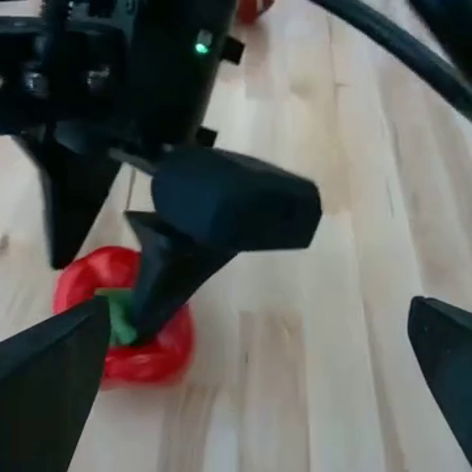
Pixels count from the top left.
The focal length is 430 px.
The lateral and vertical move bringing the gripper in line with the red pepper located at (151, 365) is 0.046 metres to the left and 0.072 metres down.
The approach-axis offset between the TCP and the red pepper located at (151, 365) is 0.076 metres.
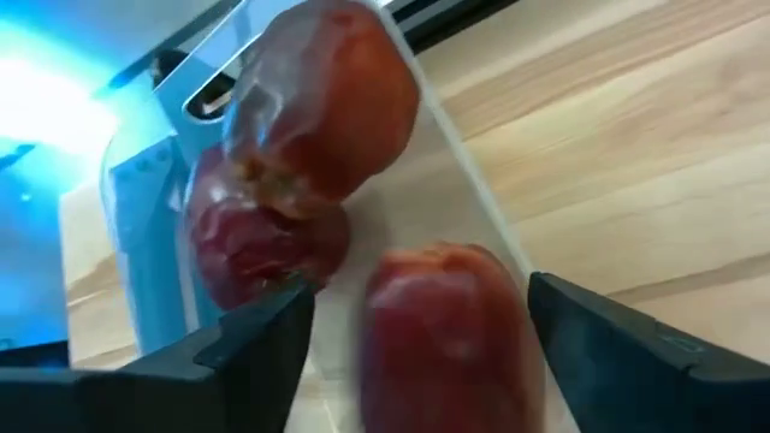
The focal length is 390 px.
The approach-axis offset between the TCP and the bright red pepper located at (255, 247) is 0.046 metres.
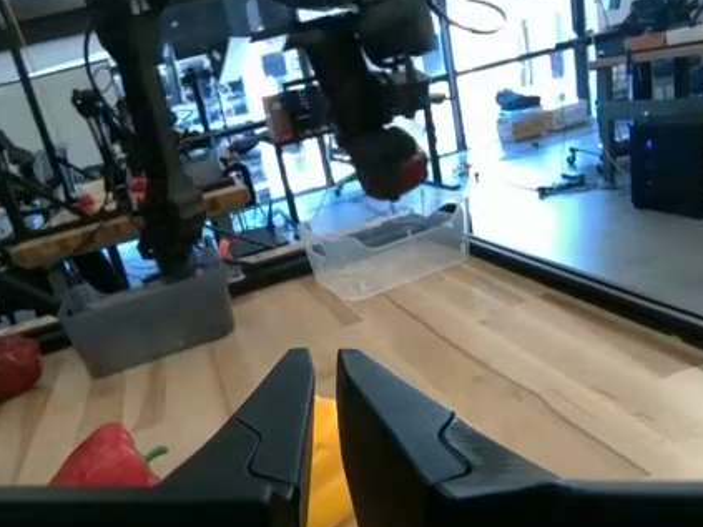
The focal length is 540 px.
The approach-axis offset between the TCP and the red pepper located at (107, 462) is 0.189 metres.
